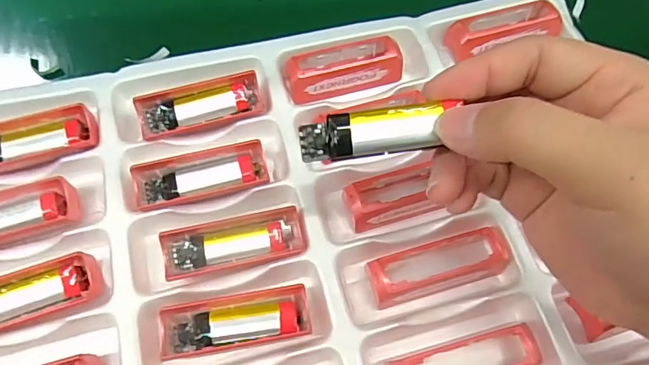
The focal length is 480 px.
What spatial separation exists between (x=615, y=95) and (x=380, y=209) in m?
0.142

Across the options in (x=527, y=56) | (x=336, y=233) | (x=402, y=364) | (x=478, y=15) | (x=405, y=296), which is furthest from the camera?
(x=478, y=15)

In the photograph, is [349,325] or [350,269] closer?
[349,325]

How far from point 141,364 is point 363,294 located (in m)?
0.127

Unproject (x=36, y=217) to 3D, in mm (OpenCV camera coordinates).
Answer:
(-168, 21, 279)

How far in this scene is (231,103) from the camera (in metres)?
0.315

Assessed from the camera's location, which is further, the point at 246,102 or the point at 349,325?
the point at 246,102

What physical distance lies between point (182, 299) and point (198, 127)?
113 millimetres

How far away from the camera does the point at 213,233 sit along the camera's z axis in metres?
0.278

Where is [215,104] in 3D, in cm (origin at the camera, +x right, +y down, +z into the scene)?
(-7.1, -5.1, 31.3)

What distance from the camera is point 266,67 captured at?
0.327 metres

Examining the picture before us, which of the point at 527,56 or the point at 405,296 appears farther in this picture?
the point at 405,296

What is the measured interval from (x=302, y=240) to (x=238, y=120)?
0.095 meters

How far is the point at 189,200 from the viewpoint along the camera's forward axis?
289mm

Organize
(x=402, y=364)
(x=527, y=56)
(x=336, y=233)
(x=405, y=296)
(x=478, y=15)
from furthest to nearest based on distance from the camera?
(x=478, y=15) → (x=336, y=233) → (x=405, y=296) → (x=402, y=364) → (x=527, y=56)

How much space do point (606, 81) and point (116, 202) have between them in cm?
25.6

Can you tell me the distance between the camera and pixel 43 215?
27.9 centimetres

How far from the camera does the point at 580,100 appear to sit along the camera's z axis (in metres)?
0.181

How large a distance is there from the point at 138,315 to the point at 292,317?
0.083m

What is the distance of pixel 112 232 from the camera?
0.276m

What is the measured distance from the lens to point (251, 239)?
27.9cm

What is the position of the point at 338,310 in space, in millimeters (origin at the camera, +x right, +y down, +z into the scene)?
(8, 70, 262)

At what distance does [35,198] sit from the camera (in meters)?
0.282
